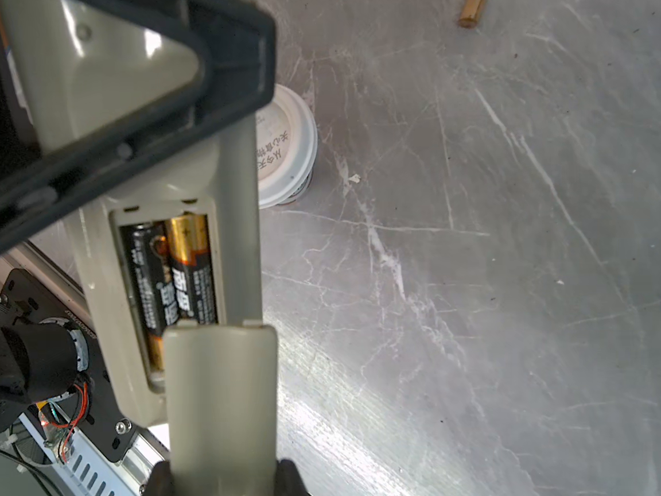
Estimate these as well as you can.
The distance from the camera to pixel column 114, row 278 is 87 mm.
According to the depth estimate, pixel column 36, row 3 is 59 mm from the camera.
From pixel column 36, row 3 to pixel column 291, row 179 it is 170 mm.
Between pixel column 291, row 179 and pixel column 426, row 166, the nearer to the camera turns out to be pixel column 291, row 179.
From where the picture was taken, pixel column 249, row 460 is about 89 mm away.
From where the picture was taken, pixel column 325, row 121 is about 302 mm away.
